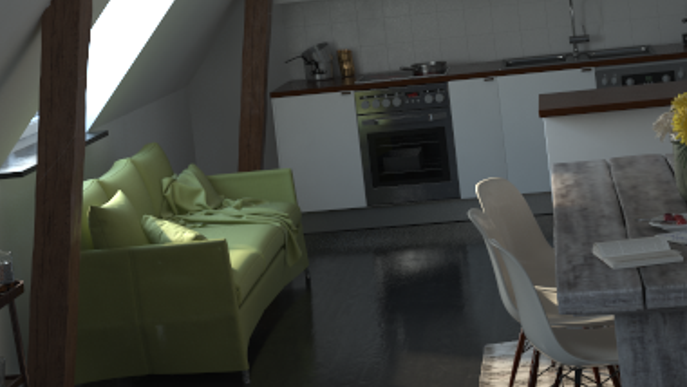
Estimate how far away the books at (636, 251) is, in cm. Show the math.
Opposite edges: (596, 257), (671, 247)
Real span ≈ 22.3 cm
Span in pixels = sqrt((671 - 596)^2 + (257 - 247)^2) = 76 px
Focal length ≈ 1600 px
Distance = focal length * real span / span in pixels = 1600 * 22.3 / 76 = 469.5 cm
